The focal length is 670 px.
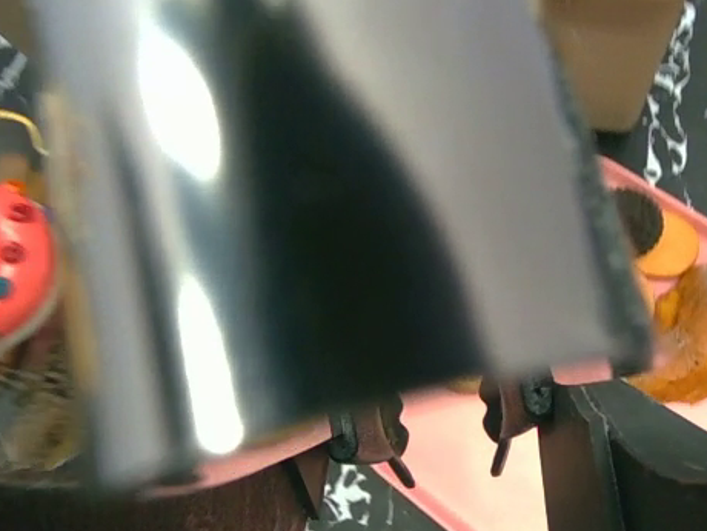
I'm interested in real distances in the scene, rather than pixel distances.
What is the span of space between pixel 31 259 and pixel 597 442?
24.4cm

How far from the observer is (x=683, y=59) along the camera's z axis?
15.86 inches

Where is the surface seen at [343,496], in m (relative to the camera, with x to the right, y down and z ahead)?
(-0.004, 0.122, 0.359)

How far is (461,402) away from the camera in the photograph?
1.169 ft

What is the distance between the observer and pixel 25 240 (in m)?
0.272

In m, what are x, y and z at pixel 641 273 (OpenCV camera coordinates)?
(0.160, 0.004, 0.351)

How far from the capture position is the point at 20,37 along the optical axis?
1.488ft

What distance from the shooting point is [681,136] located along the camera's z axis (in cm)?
38.5

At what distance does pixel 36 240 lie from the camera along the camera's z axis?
27.4cm

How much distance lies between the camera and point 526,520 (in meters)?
0.329

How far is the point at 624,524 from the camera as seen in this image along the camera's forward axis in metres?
0.071

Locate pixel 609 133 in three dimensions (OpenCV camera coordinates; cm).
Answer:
(16.0, -8.3, 39.7)

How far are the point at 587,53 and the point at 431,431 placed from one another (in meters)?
0.212

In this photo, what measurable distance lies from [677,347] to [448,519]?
0.148 m

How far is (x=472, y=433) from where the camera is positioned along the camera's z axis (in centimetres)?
35.0
